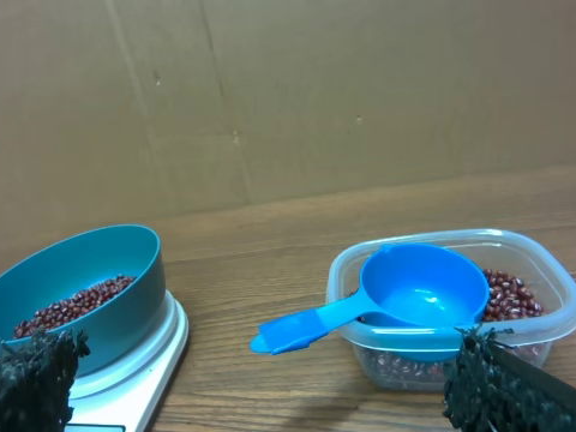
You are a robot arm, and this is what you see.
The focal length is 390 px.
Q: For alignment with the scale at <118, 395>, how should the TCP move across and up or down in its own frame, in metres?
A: 0.122 metres left; 0.191 metres down.
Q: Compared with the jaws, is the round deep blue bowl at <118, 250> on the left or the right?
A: Left.
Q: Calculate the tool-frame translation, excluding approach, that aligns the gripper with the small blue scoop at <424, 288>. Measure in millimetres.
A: 126 millimetres right; 116 millimetres down.
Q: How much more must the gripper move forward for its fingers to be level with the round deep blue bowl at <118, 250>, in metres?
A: ~0.293 metres.
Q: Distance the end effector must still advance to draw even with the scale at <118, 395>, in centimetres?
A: ~15.0 centimetres.
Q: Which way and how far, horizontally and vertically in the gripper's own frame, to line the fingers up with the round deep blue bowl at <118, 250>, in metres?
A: 0.164 metres left; 0.139 metres down.
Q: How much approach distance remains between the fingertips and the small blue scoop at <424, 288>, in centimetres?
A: ~19.2 centimetres.
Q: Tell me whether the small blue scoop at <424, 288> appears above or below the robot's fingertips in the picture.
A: Above.
